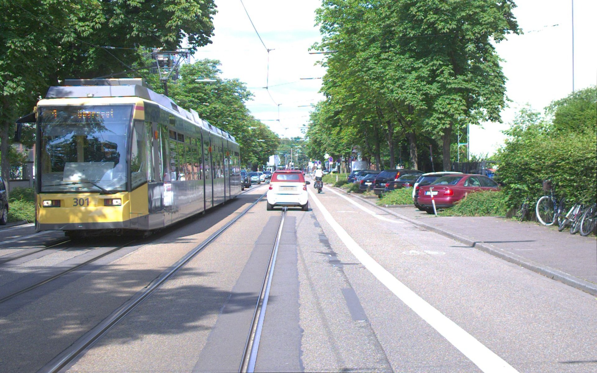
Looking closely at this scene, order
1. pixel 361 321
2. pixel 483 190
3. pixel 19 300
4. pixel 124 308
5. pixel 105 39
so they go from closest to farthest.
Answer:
1. pixel 361 321
2. pixel 124 308
3. pixel 19 300
4. pixel 483 190
5. pixel 105 39

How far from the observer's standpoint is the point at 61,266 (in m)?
17.4

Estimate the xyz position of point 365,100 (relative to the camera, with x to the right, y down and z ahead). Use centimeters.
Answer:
(461, -546, 7102)

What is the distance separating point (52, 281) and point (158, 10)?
32.2 m

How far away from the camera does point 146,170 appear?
22.8 metres

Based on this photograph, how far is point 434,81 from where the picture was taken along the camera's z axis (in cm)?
4476

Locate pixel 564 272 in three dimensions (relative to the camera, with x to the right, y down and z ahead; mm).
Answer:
(3910, 1297, 15559)

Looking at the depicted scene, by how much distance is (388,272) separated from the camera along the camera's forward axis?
52.7ft

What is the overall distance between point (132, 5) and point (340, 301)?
36.5m

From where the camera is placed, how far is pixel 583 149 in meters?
23.6

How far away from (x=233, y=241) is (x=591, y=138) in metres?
8.31

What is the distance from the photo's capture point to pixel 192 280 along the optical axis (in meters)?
14.8

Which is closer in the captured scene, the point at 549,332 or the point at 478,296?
the point at 549,332

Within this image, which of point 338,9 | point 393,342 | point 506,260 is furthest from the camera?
point 338,9

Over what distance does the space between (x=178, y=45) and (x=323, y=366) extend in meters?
37.4

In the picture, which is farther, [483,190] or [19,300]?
[483,190]

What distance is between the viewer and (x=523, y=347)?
9.16 m

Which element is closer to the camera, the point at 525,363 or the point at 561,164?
the point at 525,363

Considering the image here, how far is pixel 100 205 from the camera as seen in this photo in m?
20.9

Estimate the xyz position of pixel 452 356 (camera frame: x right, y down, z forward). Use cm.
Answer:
(127, 141, 869)

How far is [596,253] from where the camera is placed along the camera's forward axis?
729 inches

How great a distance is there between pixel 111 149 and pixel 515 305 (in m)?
12.5

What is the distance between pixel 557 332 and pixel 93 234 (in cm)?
1290
